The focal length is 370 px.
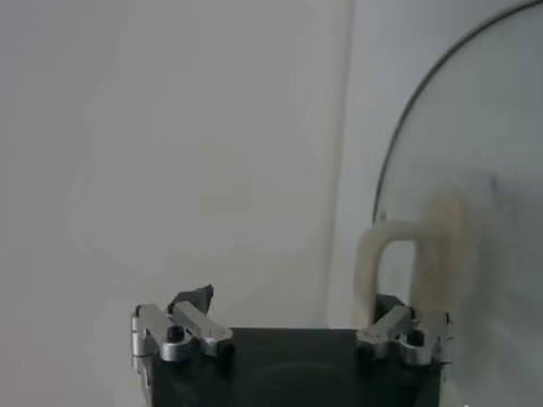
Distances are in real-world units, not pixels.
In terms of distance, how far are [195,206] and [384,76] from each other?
25.6cm

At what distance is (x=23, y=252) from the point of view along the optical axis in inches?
17.45

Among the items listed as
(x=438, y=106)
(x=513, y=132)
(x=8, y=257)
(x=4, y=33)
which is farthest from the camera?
(x=8, y=257)

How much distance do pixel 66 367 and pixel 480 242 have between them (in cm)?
54.3

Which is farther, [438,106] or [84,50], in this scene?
[84,50]

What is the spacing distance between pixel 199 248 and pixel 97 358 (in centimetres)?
22.1

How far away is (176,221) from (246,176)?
0.336 ft

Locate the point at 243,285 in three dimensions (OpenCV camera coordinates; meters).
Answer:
(-0.036, 0.108, 0.479)

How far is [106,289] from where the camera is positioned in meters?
0.466

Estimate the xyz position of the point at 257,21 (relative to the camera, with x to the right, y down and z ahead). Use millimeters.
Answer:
(-15, -192, 383)

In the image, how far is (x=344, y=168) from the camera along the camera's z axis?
41.0cm

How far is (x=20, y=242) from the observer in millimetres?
439

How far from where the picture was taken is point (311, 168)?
0.436 meters

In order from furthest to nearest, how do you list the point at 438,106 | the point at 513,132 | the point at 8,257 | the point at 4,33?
the point at 8,257 > the point at 4,33 > the point at 438,106 > the point at 513,132

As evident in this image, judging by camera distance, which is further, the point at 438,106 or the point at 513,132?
the point at 438,106

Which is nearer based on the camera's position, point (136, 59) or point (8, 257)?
point (136, 59)

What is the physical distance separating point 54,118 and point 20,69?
0.058m

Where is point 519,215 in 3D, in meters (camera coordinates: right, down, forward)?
(0.110, 0.005, 0.160)

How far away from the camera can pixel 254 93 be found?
1.329 ft

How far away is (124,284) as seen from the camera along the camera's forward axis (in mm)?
466

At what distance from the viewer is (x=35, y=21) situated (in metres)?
0.368

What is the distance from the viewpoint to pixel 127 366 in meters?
0.505

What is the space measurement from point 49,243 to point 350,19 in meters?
0.435
